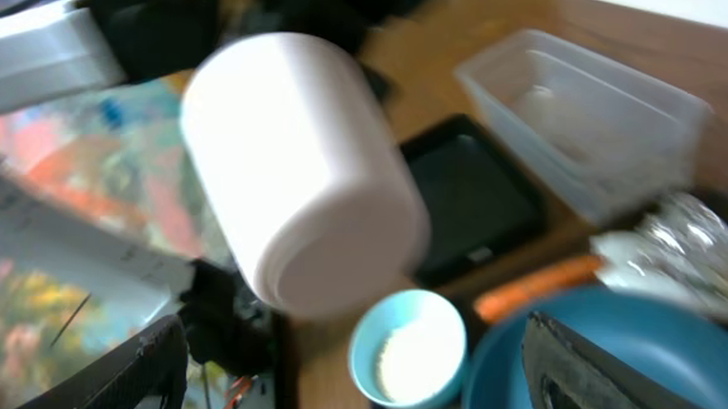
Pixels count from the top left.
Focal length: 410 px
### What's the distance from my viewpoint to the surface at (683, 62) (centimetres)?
Estimated at 56 centimetres.

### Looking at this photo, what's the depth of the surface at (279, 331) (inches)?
About 22 inches.

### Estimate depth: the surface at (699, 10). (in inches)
About 23 inches.

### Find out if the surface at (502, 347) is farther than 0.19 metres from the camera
yes

